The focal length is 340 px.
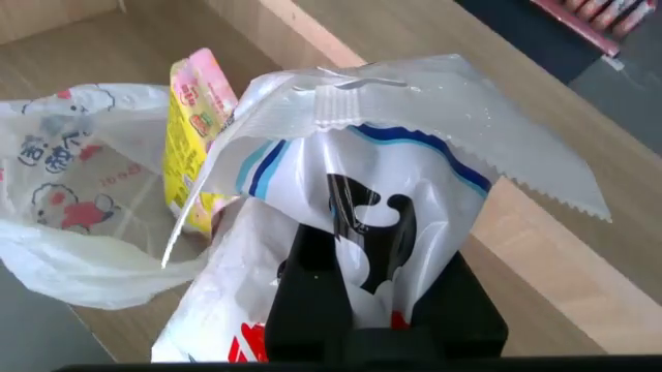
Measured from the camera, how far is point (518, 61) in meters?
0.396

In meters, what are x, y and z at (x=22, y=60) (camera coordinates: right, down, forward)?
(-0.473, -0.196, 0.517)

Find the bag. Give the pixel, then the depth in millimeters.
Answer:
[62,155], 443 millimeters

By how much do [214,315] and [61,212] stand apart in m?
0.441

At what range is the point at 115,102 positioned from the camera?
0.413 metres

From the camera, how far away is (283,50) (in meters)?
0.615

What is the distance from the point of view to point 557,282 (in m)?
0.547

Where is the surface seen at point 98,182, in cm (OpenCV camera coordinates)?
(-31.3, -0.6, 45.5)

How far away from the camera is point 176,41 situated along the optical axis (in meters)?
0.613

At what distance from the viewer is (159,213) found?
1.502 feet

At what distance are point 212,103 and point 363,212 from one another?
32.9 centimetres

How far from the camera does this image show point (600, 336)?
1.860 ft

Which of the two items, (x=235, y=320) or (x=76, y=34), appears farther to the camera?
(x=76, y=34)

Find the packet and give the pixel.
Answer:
(393, 177)

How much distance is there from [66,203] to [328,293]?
1.610 feet

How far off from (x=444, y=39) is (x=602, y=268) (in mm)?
270

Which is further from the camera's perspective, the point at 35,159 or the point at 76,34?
the point at 76,34

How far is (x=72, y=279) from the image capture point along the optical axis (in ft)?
1.044
